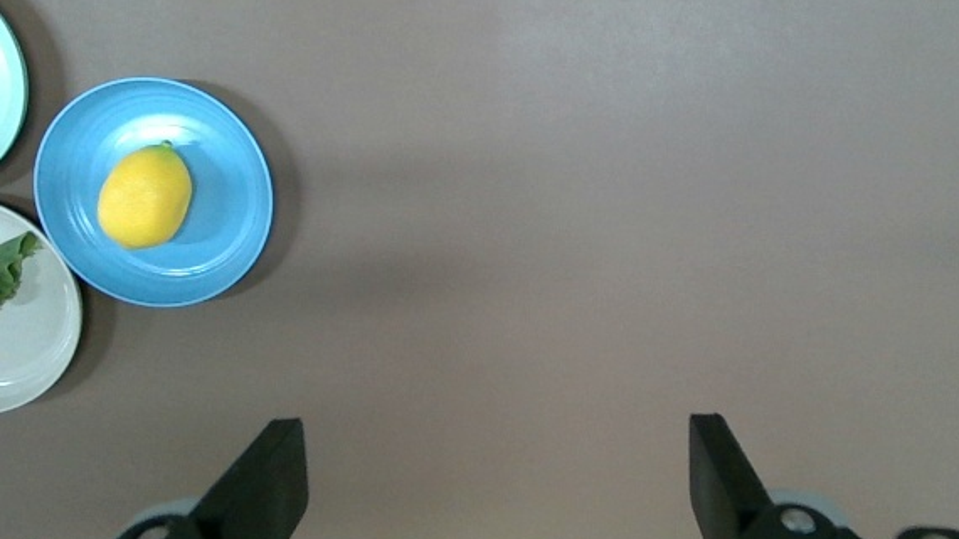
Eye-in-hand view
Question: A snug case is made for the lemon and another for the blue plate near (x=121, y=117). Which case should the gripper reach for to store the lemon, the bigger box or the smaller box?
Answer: the smaller box

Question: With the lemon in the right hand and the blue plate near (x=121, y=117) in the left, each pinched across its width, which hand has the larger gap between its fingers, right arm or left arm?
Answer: left arm

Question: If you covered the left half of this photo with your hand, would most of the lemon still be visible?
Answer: no

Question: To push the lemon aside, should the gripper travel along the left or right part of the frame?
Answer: left

